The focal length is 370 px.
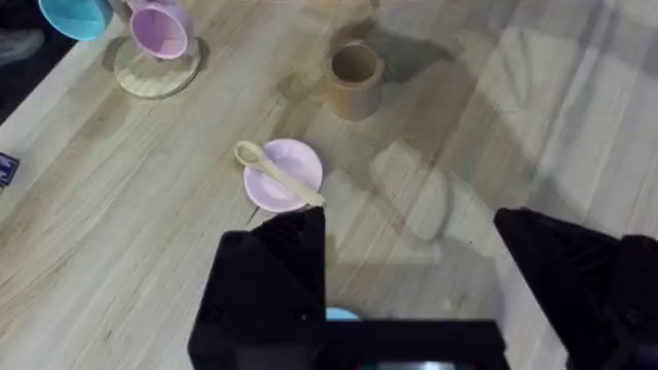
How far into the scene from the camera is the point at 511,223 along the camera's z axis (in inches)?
6.41

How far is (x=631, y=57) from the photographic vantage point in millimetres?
409

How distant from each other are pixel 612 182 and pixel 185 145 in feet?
1.43

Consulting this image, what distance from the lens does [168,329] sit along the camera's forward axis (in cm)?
34.3

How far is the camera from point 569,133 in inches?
15.11

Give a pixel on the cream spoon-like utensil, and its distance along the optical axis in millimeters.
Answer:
(275, 171), 371 millimeters

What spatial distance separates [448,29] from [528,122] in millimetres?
143

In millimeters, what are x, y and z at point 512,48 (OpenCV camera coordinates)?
(210, -157, 421)

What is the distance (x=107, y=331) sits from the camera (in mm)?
345

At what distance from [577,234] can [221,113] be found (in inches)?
14.22

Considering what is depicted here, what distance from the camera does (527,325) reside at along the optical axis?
0.33 metres

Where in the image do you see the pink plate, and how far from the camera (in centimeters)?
(293, 159), 38.5 centimeters

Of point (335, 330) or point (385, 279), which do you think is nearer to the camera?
point (335, 330)

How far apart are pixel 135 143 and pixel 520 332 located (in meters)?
0.42

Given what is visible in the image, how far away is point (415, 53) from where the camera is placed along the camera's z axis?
1.401 ft

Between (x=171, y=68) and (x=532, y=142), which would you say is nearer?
(x=532, y=142)

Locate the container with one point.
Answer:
[354,76]

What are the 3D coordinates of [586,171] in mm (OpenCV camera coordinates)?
(257, -17, 369)

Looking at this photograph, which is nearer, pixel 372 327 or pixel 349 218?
pixel 372 327

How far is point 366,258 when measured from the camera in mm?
354
